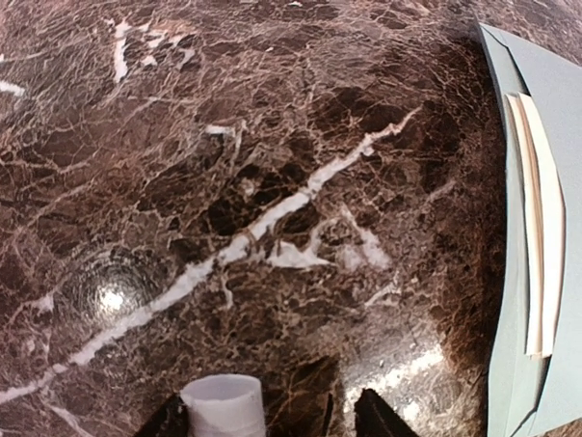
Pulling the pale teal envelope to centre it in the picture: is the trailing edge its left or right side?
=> Right.
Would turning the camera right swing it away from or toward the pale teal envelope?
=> Toward.
